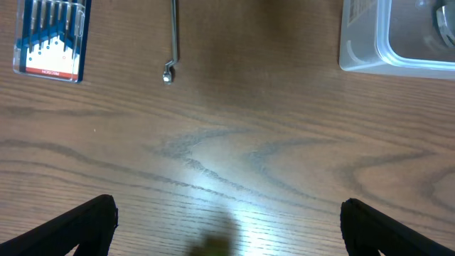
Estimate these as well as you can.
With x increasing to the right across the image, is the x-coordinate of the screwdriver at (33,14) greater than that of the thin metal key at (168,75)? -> no
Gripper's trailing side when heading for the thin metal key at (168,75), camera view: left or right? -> right
